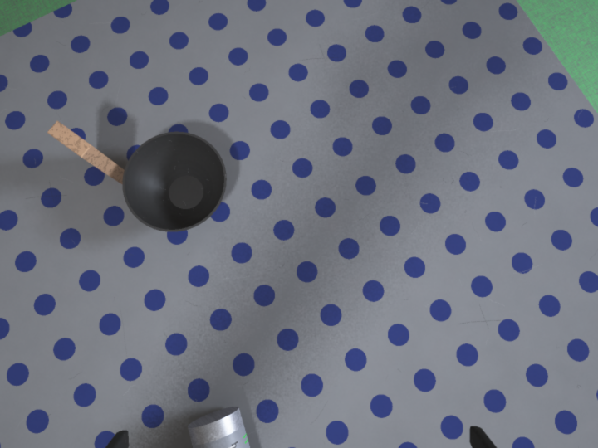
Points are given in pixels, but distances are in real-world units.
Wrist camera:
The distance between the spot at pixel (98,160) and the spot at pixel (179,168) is 8.6 centimetres.
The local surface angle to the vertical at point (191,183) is 90 deg.
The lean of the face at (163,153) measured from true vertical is 33 deg.
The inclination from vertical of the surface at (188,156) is 36 deg.
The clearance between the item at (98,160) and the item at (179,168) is 1.2 centimetres.
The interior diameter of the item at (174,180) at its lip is 9.8 centimetres.
